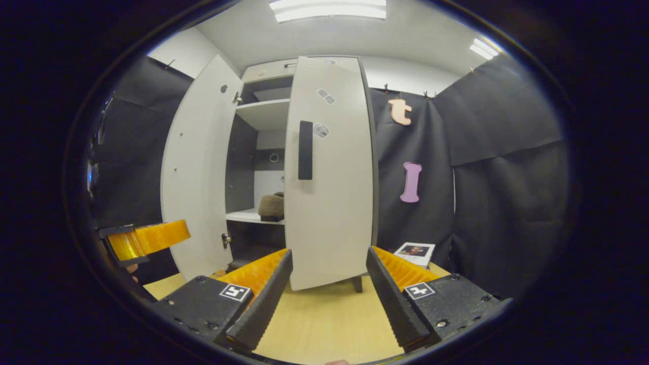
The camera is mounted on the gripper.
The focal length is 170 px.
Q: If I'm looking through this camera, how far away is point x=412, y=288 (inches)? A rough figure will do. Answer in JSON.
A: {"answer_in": 3}
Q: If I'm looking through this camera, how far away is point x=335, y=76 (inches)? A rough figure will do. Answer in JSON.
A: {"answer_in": 17}
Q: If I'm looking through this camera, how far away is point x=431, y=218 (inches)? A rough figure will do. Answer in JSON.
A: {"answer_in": 37}
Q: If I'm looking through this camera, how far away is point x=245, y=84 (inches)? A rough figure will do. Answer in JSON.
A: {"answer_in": 20}
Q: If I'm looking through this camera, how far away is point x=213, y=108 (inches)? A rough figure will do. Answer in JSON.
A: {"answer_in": 14}
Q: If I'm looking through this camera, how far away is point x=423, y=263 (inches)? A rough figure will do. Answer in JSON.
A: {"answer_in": 19}
